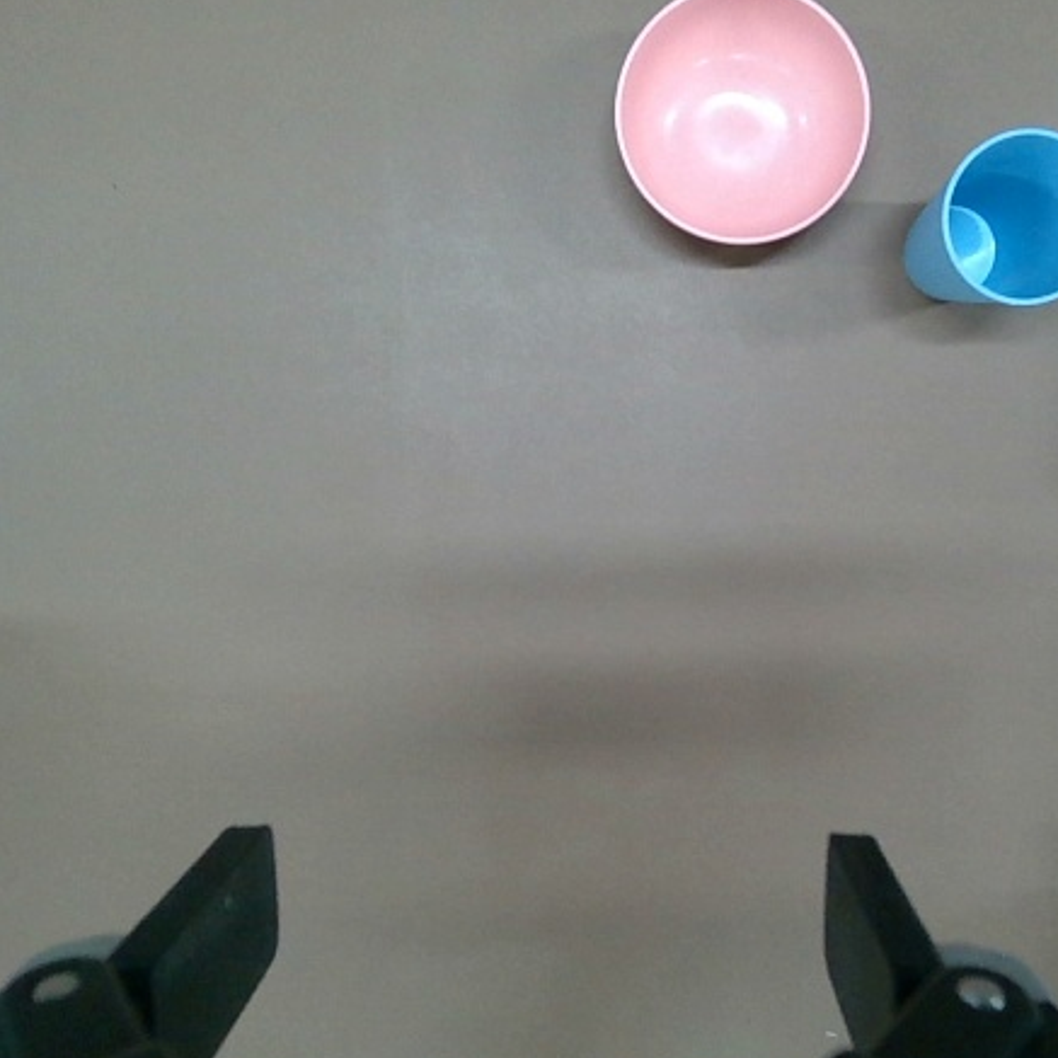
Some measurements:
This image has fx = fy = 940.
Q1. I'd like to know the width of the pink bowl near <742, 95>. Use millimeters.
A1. 133 mm

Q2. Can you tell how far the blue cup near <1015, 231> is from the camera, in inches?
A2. 21 in

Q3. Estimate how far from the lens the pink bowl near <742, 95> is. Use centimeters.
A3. 53 cm

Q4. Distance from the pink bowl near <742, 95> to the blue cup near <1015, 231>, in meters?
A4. 0.17 m

